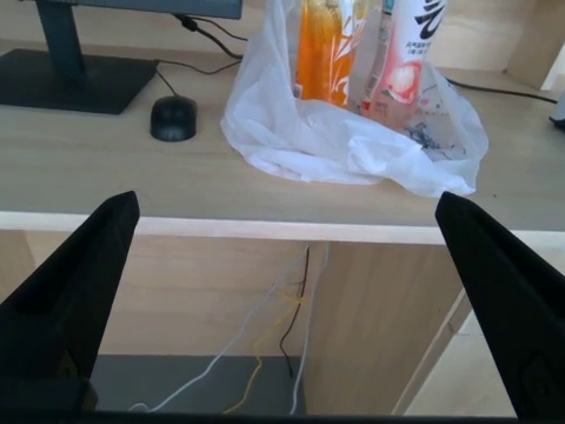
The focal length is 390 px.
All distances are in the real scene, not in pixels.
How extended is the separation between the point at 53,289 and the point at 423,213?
319mm

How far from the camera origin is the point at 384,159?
324mm

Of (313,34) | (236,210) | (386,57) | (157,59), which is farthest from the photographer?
(157,59)

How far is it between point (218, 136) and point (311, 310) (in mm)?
694

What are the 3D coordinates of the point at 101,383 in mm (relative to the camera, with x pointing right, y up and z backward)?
(-518, -492, -1068)

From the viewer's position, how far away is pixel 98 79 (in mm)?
511

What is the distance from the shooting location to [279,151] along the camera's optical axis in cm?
36.8

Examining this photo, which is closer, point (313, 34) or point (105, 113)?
point (313, 34)

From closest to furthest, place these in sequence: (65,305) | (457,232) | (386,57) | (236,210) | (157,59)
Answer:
(65,305)
(457,232)
(236,210)
(386,57)
(157,59)

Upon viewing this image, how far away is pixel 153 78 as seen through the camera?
1.835 feet

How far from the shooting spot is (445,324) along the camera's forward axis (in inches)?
17.65

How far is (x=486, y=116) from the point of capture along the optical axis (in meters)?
0.572

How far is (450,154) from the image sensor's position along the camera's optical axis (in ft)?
1.349

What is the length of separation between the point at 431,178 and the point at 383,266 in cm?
30.9

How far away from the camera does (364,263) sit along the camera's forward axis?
0.681 m

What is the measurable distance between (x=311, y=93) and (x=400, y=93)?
11.0 cm

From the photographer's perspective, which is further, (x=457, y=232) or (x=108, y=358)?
(x=108, y=358)

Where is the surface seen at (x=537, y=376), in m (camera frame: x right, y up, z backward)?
(0.054, -0.035, -0.084)

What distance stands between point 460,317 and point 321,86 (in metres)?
0.291

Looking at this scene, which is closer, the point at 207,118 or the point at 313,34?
the point at 313,34

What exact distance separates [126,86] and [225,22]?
250mm

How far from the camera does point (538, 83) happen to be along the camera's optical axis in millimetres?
691

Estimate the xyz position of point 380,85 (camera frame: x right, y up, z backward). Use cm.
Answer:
(11.4, 14.7, -46.3)
